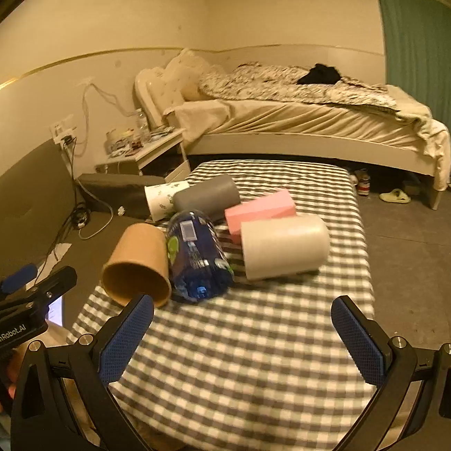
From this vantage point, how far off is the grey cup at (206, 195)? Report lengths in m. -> The camera sees the grey cup at (206, 195) at a depth of 0.322 metres.
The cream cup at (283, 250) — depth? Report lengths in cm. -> The cream cup at (283, 250) lies at roughly 22.7 centimetres from the camera.
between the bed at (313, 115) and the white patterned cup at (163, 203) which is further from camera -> Comparing how far the bed at (313, 115) and the white patterned cup at (163, 203) are from the camera, the farther is the bed.
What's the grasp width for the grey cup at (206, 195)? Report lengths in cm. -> In reality, the grey cup at (206, 195) is 6.7 centimetres wide.
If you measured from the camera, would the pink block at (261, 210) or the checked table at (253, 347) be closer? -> The pink block at (261, 210) and the checked table at (253, 347) differ in depth, and the closer of them is the checked table.
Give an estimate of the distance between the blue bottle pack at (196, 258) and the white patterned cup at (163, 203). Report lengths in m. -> The vector from the blue bottle pack at (196, 258) to the white patterned cup at (163, 203) has a length of 0.179 metres.
